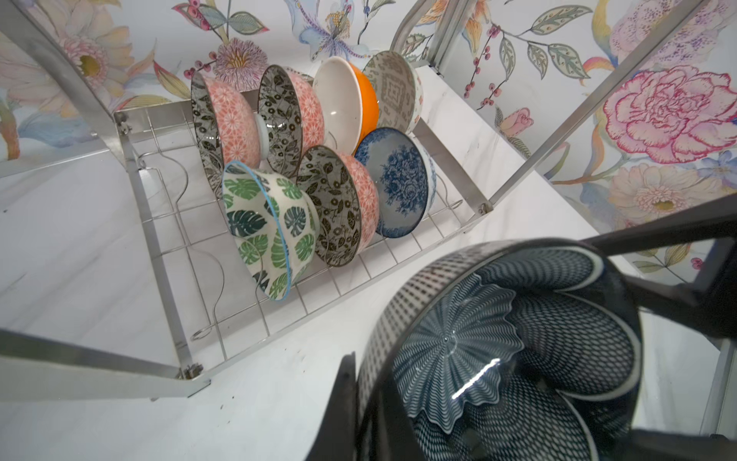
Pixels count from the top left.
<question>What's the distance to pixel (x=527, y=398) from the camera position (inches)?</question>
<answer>4.8 in.</answer>
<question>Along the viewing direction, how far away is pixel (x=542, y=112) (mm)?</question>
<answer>530 mm.</answer>
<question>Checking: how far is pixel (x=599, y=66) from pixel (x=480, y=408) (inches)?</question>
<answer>22.4 in.</answer>
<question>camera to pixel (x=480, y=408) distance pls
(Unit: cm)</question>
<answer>12.6 cm.</answer>
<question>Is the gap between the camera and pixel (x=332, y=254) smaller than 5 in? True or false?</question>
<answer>False.</answer>
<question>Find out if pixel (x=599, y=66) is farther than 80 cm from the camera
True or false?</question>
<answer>False.</answer>
